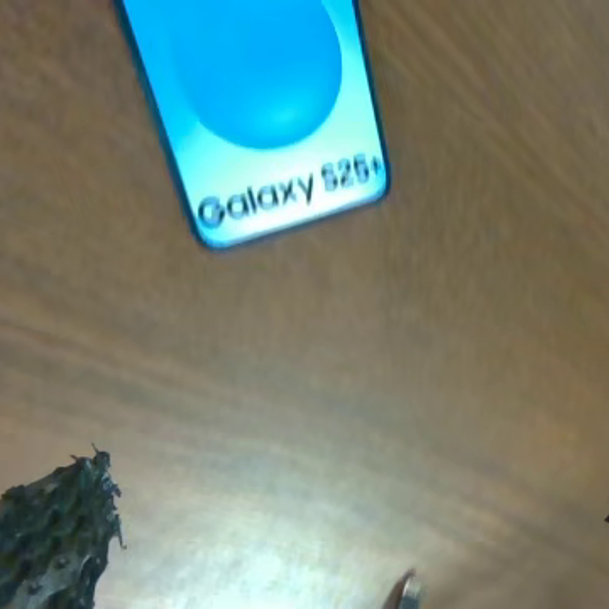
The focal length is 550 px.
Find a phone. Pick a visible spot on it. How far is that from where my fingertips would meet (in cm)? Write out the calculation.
Where the fingertips would meet: at (370, 500), depth: about 9.5 cm
Phone: at (252, 65), depth: about 17.9 cm
Forward = object depth - fingertip depth = 17.9 - 9.5 = 8.4 cm
Right of the fingertips: about -3.9 cm
Down from the fingertips: about -11.3 cm
Distance = sqrt(forward^2 + right^2 + down^2) = sqrt(8.4^2 + (-3.9)^2 + (-11.3)^2) = 14.6 cm
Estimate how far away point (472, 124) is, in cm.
23.5
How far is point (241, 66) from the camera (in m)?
0.177
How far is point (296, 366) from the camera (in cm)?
22.1
